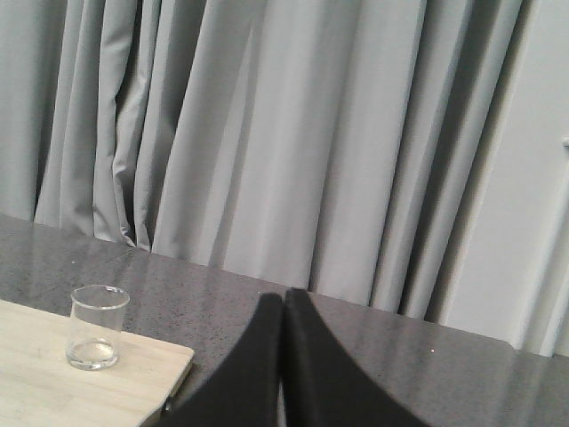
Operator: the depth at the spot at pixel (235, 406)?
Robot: 2.6 in
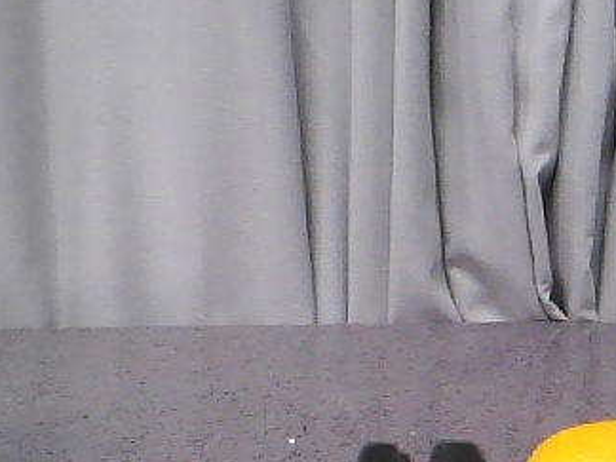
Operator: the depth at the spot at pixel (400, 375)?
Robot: 25.7 in
